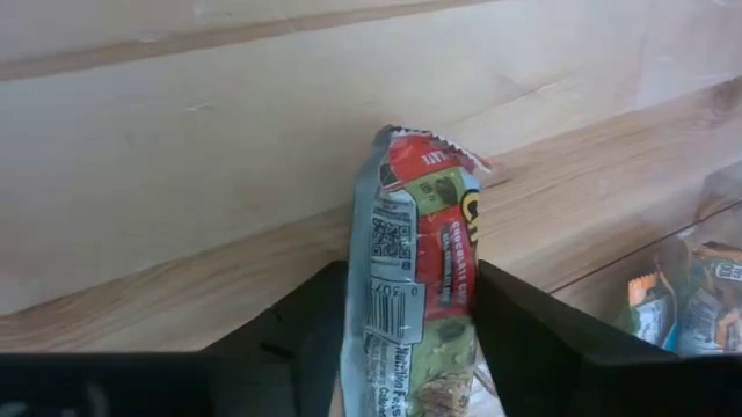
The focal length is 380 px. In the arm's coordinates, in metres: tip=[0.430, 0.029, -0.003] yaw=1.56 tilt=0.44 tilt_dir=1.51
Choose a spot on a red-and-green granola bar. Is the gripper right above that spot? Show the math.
Red-and-green granola bar: pixel (420, 255)
Where the gripper would land: (408, 274)
Gap right in the image ~ -0.008 m (measured parallel to the ground, though from here the point appears right of the landing spot)
Gap up in the image ~ 0.017 m
Image right, in the arm's axes = (cos(yaw), sin(yaw)) = (cos(1.56), sin(1.56)) = (0.011, 1.000)
Image up, in the arm's axes = (-sin(yaw), cos(yaw)) = (-1.000, 0.011)
Move = gap right * image right + gap up * image up = -0.008 * (0.011, 1.000) + 0.017 * (-1.000, 0.011) = (-0.017, -0.008) m
Target = tip + move = (0.430, 0.029) + (-0.017, -0.008) = (0.413, 0.021) m
Length of the move = sqrt((-0.017)**2 + (-0.008)**2) = 0.019 m
Lined up (within 0.02 m)? 0.019 < 0.02, so yes
